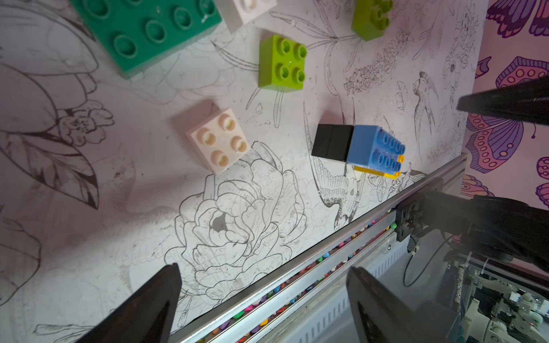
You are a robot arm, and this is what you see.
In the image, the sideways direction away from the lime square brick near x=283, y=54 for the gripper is left.
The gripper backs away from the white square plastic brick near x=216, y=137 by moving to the right.
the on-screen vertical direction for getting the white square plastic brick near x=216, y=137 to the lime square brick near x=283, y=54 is up
